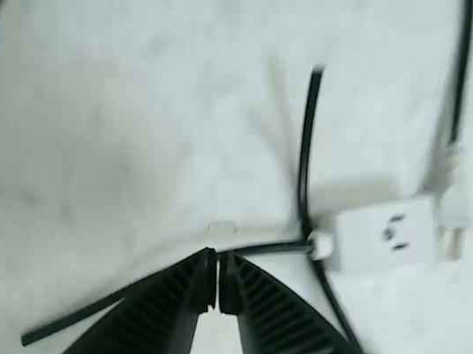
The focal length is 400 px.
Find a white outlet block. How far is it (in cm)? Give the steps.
Position in the image: (390, 234)
Endpoints: (377, 204), (386, 267)
Apparent span = sqrt((386 - 377)^2 + (267 - 204)^2) = 64 px
Physical span: about 2.8 cm
Distance = focal length * physical span / apparent span = 400 * 2.8 / 64 = 17.5 cm
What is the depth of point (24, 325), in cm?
17.0
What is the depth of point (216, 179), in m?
0.185
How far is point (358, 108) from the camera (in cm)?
19.8
